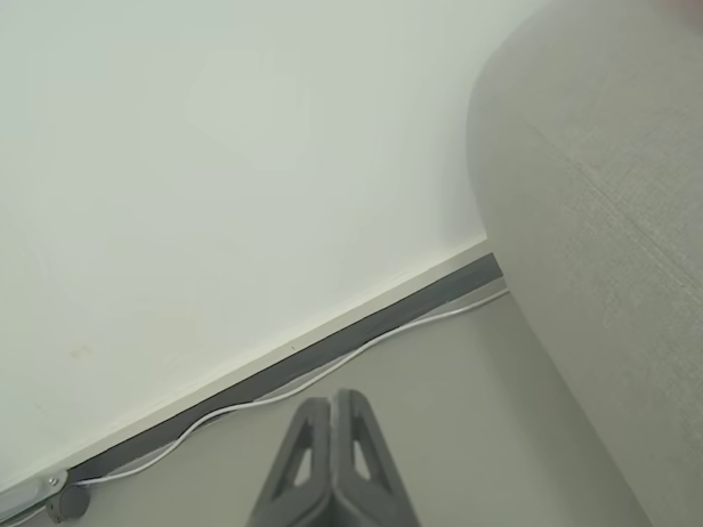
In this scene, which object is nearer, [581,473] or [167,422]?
[581,473]

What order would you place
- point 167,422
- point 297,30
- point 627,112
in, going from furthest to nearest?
point 167,422, point 297,30, point 627,112

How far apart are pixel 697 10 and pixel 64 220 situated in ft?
2.146

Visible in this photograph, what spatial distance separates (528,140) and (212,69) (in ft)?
1.244

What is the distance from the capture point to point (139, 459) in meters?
0.910

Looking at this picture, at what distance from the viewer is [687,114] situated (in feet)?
0.935

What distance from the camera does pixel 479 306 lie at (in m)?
0.811

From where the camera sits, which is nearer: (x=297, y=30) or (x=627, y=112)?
(x=627, y=112)

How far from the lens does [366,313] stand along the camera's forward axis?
32.61 inches

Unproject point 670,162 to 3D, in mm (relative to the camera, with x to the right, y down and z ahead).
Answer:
(147, -46, 277)

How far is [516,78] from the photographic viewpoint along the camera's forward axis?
1.459 ft

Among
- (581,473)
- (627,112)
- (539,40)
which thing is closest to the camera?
(627,112)

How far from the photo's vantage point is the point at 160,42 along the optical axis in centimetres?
61.2

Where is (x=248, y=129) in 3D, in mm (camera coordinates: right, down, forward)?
(-121, -152, 673)

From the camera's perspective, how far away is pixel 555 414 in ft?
2.040

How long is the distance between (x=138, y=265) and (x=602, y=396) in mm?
596

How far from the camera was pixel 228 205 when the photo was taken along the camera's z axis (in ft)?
2.355

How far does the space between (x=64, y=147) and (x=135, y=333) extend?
276 mm

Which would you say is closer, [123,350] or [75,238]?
[75,238]

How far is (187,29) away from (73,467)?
0.720 m

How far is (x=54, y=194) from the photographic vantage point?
0.671 meters

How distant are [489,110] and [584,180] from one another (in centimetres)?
17.1

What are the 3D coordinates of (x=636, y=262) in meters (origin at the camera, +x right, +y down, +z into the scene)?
(0.132, 0.000, 0.271)
